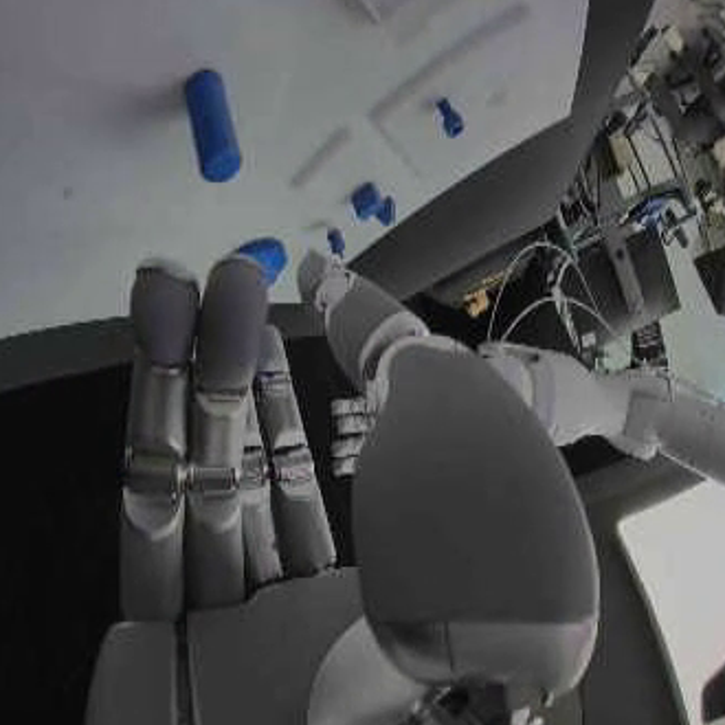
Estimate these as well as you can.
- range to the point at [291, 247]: 27.6 centimeters.
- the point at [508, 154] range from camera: 27.6 centimeters.
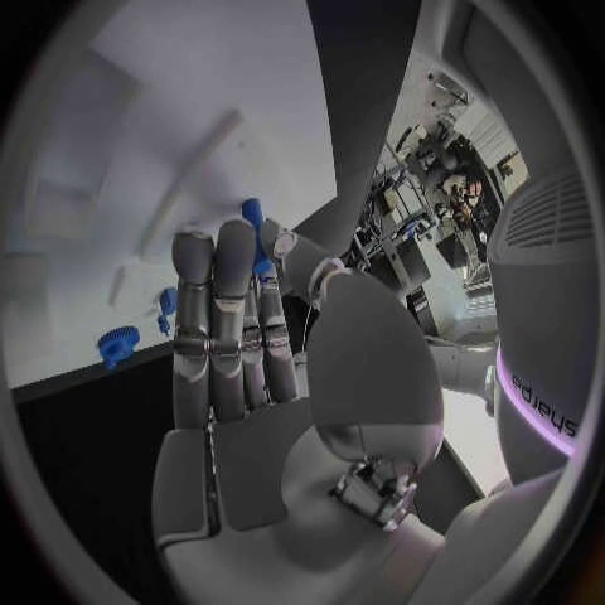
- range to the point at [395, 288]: 109.0 centimeters.
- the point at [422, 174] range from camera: 153.8 centimeters.
